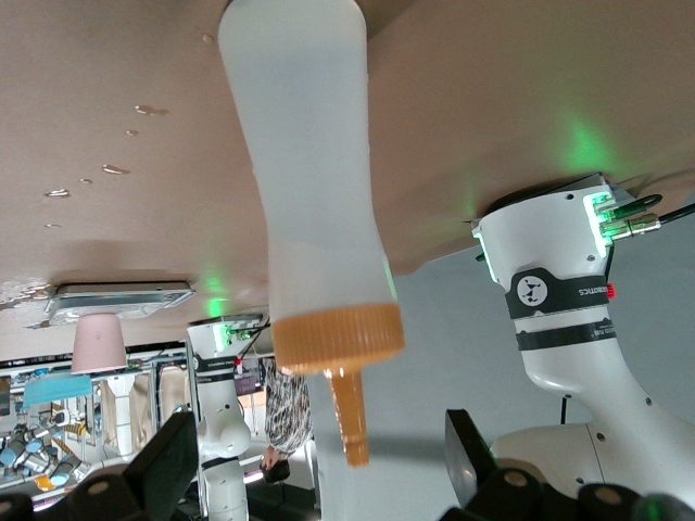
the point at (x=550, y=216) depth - 50.2 centimeters
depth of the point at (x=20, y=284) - 57.3 centimeters
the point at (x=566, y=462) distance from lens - 47.0 centimeters
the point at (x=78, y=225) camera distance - 39.8 centimeters
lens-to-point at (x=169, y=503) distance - 12.5 centimeters
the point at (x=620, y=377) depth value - 47.5 centimeters
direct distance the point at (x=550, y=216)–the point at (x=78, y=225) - 51.0 centimeters
